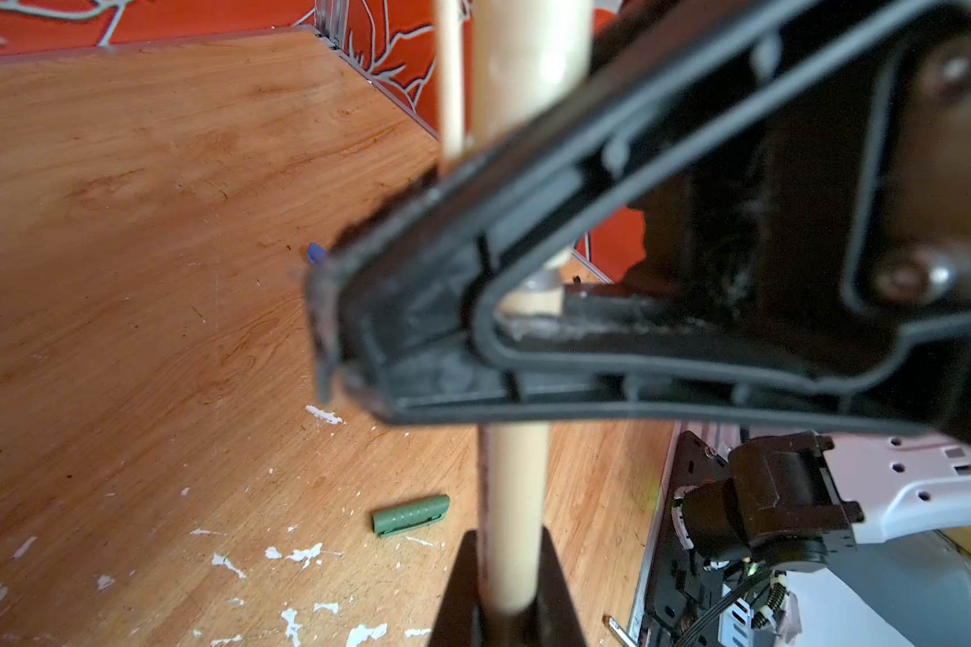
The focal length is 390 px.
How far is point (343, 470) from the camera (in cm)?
29.1
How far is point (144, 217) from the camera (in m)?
0.327
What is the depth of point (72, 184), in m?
0.316
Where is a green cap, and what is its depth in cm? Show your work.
Position in the image: (398, 520)
Edge pixels: (373, 526), (448, 506)
Apparent size = sqrt((448 - 373)^2 + (526 - 506)^2) = 78 px
Physical size: about 5.5 cm
Depth = focal length * physical size / apparent size = 390 * 5.5 / 78 = 27.5 cm
